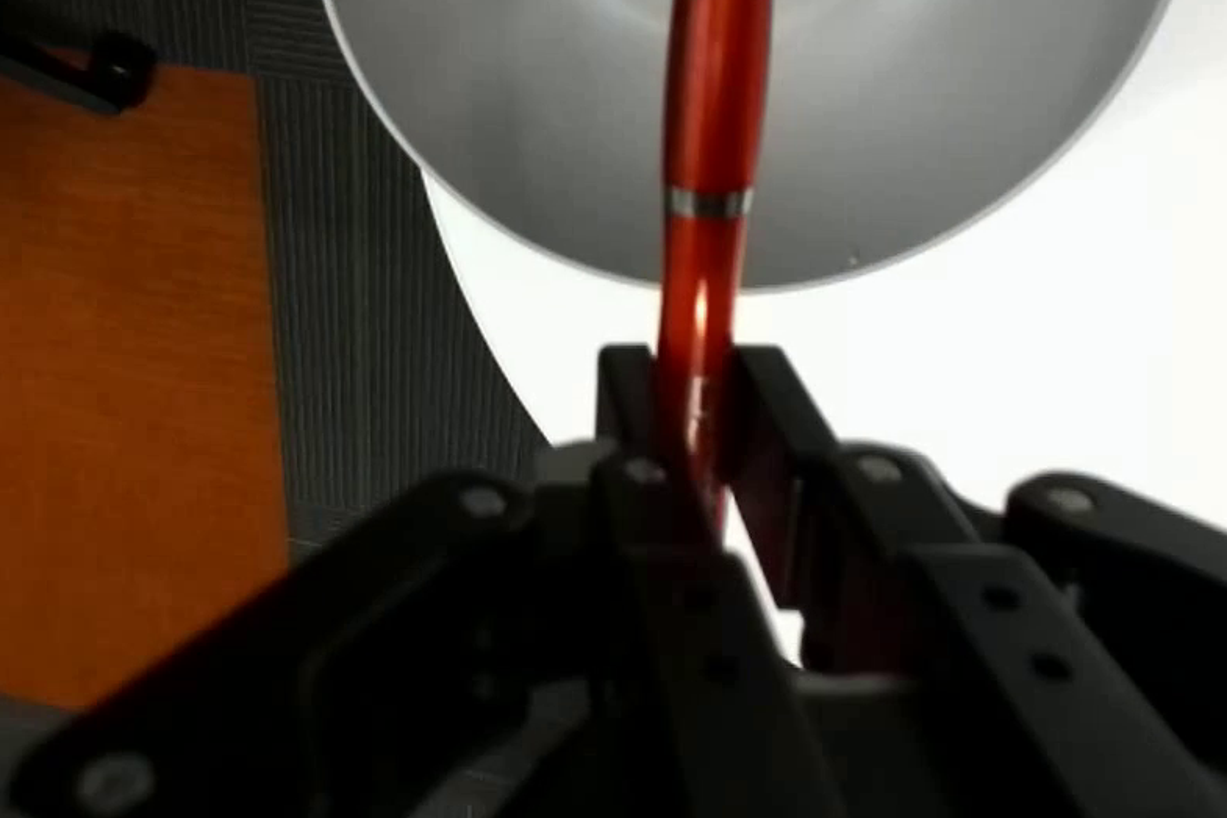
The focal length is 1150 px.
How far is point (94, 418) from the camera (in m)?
1.485
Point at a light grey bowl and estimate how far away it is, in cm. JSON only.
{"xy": [973, 91], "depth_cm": 27.1}
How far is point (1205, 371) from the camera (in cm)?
33.7
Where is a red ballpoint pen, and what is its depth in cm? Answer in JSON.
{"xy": [716, 44], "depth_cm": 15.1}
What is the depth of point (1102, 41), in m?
0.237
